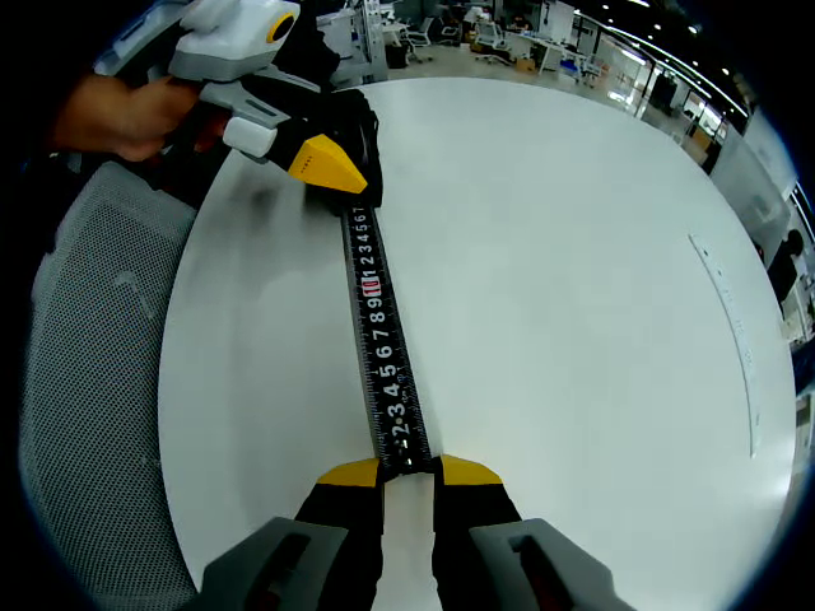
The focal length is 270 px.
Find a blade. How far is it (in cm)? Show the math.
Position in the image: (385, 358)
Endpoints: (358, 346), (402, 336)
Apparent size = √((402 - 358)² + (346 - 336)²) = 45 px
Actual size ≈ 2.2 cm
Distance = focal length · actual size / apparent size = 270 · 2.2 / 45 = 13.2 cm
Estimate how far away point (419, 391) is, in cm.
13.7
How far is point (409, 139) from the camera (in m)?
0.220
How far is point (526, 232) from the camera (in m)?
0.171
